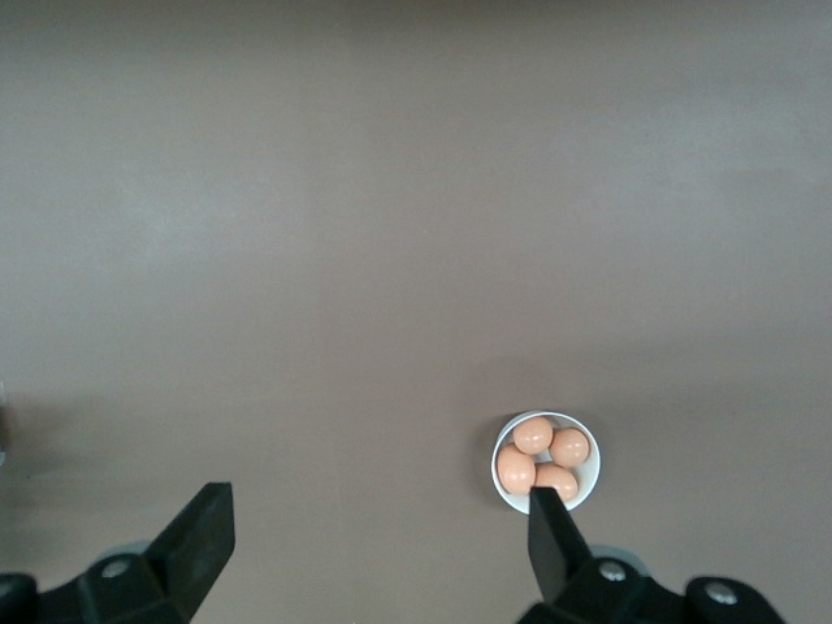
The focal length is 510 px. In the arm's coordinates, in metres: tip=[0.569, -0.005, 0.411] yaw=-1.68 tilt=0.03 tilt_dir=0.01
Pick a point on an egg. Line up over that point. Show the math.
Egg: pixel (533, 434)
Where the gripper would land: (407, 334)
Offset right in the image ≈ 0.135 m
Offset up in the image ≈ -0.105 m
Image right, in the arm's axes = (cos(yaw), sin(yaw)) = (cos(-1.68), sin(-1.68)) = (-0.109, -0.994)
Image up, in the arm's axes = (-sin(yaw), cos(yaw)) = (0.994, -0.109)
Move = offset right × image right + offset up × image up = 0.135 × (-0.109, -0.994) + (-0.105) × (0.994, -0.109) = (-0.119, -0.123) m
New position = tip + move = (0.569, -0.005) + (-0.119, -0.123) = (0.450, -0.128) m
Distance to move = √((-0.119)² + (-0.123)²) = 0.171 m
Lined up to begin with (within 0.02 m)? 0.171 ≥ 0.02, so no
